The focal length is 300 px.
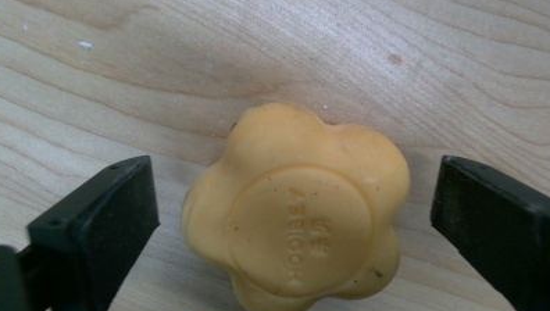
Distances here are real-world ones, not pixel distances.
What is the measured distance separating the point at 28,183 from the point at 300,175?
0.10 meters

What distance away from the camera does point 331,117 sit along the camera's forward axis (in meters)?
0.10

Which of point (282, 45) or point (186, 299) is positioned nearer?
point (282, 45)

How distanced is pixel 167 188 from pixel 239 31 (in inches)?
2.36

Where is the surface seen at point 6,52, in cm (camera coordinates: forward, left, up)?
(9.9, 8.8, 3.4)

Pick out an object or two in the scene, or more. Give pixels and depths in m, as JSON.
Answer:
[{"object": "yellow flower-shaped soap", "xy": [296, 208], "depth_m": 0.075}]

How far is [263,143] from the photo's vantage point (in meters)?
0.07

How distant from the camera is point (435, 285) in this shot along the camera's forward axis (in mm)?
119

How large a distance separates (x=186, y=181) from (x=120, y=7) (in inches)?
2.38

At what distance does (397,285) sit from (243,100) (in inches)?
3.69

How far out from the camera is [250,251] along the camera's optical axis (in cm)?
7.8

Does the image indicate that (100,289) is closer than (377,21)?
Yes

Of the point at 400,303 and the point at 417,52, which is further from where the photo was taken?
the point at 400,303

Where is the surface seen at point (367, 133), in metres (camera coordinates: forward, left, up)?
(0.080, -0.025, 0.006)

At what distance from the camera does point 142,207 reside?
0.08m

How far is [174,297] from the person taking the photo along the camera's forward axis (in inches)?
4.74

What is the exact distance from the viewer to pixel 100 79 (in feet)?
0.33

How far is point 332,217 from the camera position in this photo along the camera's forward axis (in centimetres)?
7.6
